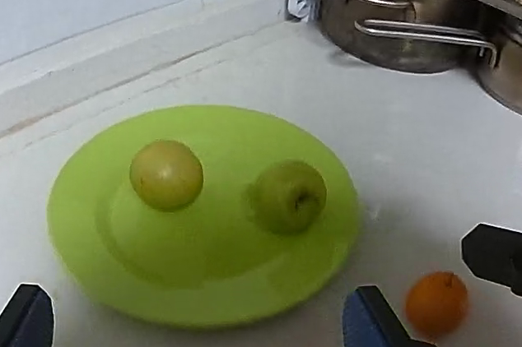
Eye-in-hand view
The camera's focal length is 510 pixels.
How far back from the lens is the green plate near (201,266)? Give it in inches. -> 13.0 inches
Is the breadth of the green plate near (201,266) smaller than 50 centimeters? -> yes
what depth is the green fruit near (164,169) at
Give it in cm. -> 34.2 centimeters
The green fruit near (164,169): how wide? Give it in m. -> 0.051 meters
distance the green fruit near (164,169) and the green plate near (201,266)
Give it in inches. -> 2.7 inches
